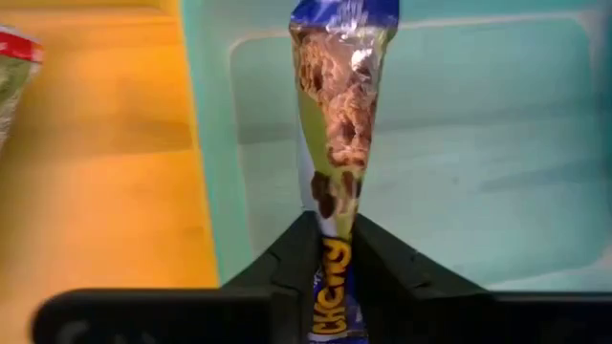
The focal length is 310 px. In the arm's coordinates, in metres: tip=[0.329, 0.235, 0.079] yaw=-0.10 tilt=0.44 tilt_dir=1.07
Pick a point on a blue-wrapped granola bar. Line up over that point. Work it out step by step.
Blue-wrapped granola bar: pixel (337, 115)
Going straight down, the gripper lands at: (302, 213)
Error right in the image ≈ -0.007 m (measured parallel to the ground, though from here the point appears right of the landing spot)
Error up in the image ≈ 0.033 m
Image right, in the arm's axes = (cos(yaw), sin(yaw)) = (cos(-0.10), sin(-0.10)) = (0.995, -0.100)
Image up, in the arm's axes = (-sin(yaw), cos(yaw)) = (0.100, 0.995)
Move = error right · image right + error up · image up = -0.007 · (0.995, -0.100) + 0.033 · (0.100, 0.995) = (-0.004, 0.034) m
New position = tip + move = (0.329, 0.235) + (-0.004, 0.034) = (0.325, 0.269) m
Distance to move = √((-0.004)² + 0.034²) = 0.034 m
Lined up to begin with (within 0.02 m)? 0.034 ≥ 0.02, so no
